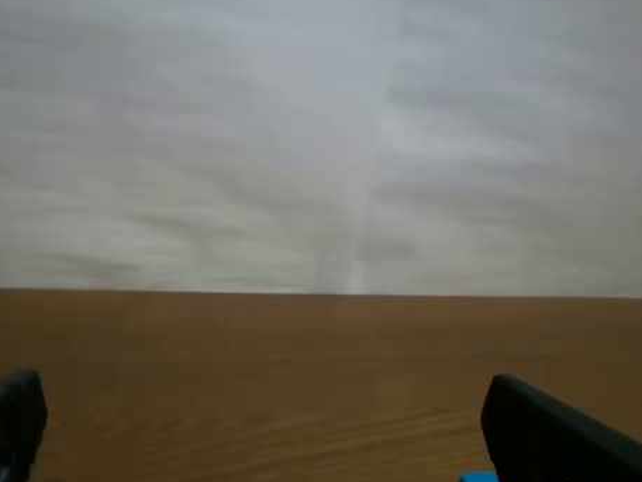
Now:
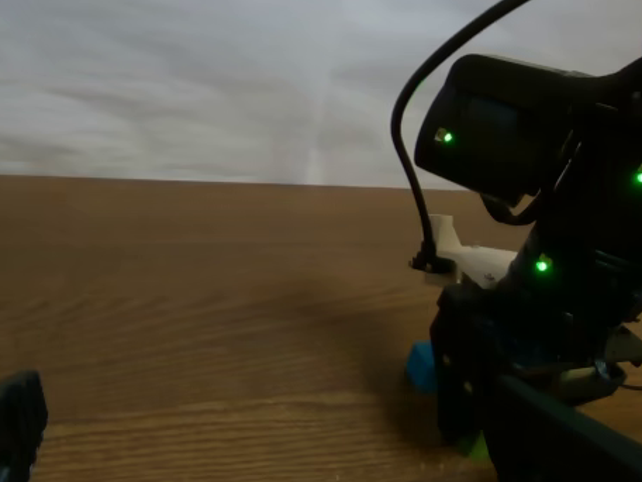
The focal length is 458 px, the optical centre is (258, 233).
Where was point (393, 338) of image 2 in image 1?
[444, 466]
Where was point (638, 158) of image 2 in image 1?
moved
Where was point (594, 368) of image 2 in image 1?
moved
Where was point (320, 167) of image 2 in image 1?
[362, 277]
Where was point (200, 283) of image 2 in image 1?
[250, 403]
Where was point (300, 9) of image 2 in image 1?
[339, 140]
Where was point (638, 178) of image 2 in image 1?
moved
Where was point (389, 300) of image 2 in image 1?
[437, 422]
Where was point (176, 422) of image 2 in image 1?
out of view
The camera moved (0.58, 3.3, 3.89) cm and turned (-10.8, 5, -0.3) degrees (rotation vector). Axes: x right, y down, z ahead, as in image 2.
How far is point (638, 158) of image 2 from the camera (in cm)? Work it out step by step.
Same point in image 1: it moved, so can't triangulate
Estimated depth ≈ 19.3 cm
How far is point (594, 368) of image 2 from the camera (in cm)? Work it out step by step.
Same point in image 1: it moved, so can't triangulate
Estimated depth ≈ 23.4 cm
